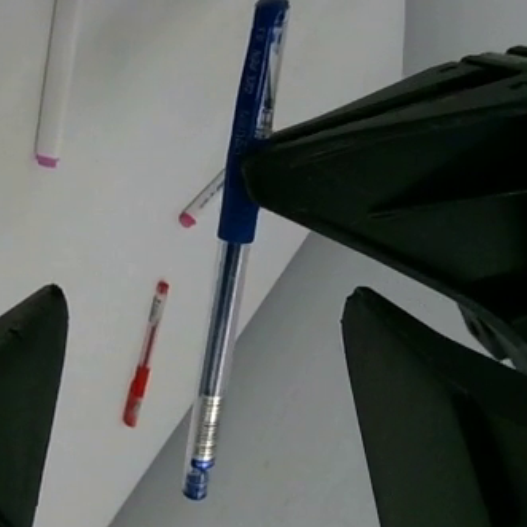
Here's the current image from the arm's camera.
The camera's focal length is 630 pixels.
**Question:** If the red pen near (x=137, y=387) were nudged slightly to the right from the camera's view, would the red pen near (x=137, y=387) and the blue pen near (x=255, y=101) end up further apart or closer together?
[1] closer together
[2] further apart
**Answer:** 1

**Question:** To focus on the red pen near (x=137, y=387) instead of the blue pen near (x=255, y=101), should a photographer set the lens nearer or farther?
[1] nearer
[2] farther
**Answer:** 2

**Question:** Suppose scene points in front of the lens get negative z values. Which object's z is the maximum of the two, the blue pen near (x=255, y=101) or the red pen near (x=137, y=387)?
[1] the red pen
[2] the blue pen
**Answer:** 2

**Question:** If this photo were turned upside down, would the blue pen near (x=255, y=101) show up to the right or left of the red pen near (x=137, y=387)?
[1] left
[2] right
**Answer:** 1

**Question:** Cropping slivers off the image's lower edge, which object is lost sooner, the blue pen near (x=255, y=101) or the red pen near (x=137, y=387)?
[1] the blue pen
[2] the red pen
**Answer:** 2

